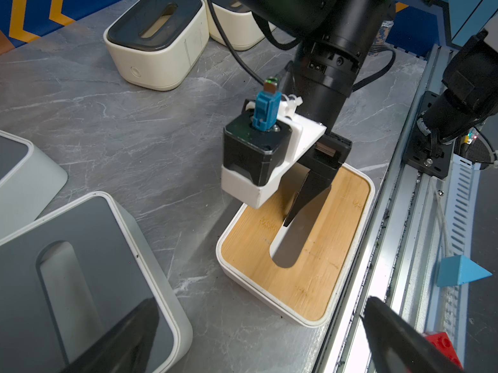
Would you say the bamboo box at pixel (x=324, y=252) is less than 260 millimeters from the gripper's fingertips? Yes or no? Yes
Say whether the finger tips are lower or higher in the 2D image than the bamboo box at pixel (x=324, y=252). Lower
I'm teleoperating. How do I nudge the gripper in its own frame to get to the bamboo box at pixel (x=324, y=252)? Right 62 millimeters; down 64 millimeters; forward 104 millimeters
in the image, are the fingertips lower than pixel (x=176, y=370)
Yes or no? No
